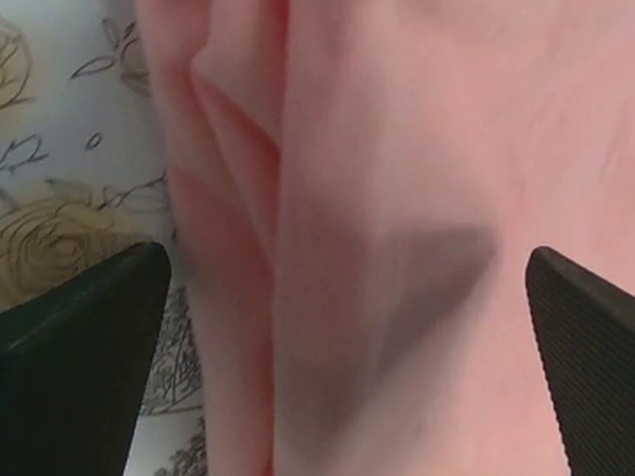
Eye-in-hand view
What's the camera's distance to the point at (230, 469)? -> The camera is 167 mm from the point at (230, 469).
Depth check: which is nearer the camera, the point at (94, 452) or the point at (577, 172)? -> The point at (94, 452) is in front.
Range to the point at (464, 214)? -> Approximately 134 mm.
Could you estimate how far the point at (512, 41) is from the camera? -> It's 128 mm away.
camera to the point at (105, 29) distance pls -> The point at (105, 29) sits about 129 mm away.
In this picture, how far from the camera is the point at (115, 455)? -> Looks like 126 mm.
